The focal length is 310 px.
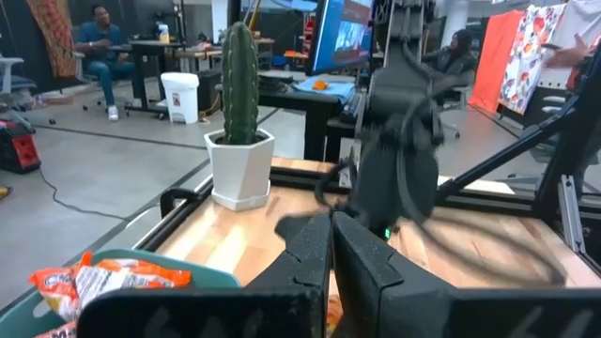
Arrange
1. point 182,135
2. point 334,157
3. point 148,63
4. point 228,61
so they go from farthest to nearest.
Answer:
point 148,63 → point 182,135 → point 334,157 → point 228,61

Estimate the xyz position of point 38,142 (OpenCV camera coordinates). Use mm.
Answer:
(-2715, -304, 3092)

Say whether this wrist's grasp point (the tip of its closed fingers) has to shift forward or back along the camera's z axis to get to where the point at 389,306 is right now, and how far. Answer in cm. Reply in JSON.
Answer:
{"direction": "back", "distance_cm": 5.6}

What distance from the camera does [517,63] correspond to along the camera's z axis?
4535 millimetres

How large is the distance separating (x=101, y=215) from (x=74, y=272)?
2.04m

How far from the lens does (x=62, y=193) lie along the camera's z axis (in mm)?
2235

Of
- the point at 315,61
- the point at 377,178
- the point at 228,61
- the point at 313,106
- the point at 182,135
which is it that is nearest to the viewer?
the point at 377,178

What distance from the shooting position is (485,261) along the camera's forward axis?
1.690 feet

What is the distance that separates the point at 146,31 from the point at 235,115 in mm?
4106

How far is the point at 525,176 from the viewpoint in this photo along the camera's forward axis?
2761 millimetres

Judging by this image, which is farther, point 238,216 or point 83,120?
point 83,120

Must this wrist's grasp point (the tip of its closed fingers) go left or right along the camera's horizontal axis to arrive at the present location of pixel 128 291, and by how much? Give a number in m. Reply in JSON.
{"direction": "left", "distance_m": 0.031}

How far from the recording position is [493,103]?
16.887ft

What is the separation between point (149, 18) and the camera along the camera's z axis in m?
3.79

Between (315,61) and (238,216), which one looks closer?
(238,216)

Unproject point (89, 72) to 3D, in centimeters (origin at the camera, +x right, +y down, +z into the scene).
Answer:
(-253.6, -117.8, 357.6)

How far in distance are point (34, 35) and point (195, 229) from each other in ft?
16.48

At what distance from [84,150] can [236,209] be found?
10.231ft

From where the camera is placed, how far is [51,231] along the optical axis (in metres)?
1.84

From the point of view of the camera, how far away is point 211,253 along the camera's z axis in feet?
1.64

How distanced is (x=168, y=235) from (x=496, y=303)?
56.7cm

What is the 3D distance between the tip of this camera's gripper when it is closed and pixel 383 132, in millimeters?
144

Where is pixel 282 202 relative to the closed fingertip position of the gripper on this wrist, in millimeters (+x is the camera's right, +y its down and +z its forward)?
(-55, 47, 552)

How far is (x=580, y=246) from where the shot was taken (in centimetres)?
55.4

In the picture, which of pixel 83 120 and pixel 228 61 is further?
pixel 83 120

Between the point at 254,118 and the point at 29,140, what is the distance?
9.539 feet

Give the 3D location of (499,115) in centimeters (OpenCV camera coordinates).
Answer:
(327.4, -93.4, 503.8)
